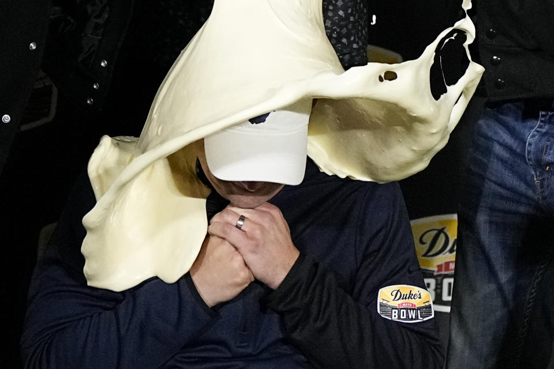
* **the white baseball cap compared to the duke's mayo bowl patch, nearer:** the white baseball cap
* **the spot at pixel (365, 311) observed depth:** 6 feet
* **estimated depth of the spot at pixel (490, 189):** 7 feet
* **Euclidean the duke's mayo bowl patch at (404, 304)–the spot at pixel (313, 177):** 1 foot
* **the spot at pixel (313, 177) distance from viewpoint:** 7 feet
* **the spot at pixel (236, 278) distance from viewpoint:** 6 feet
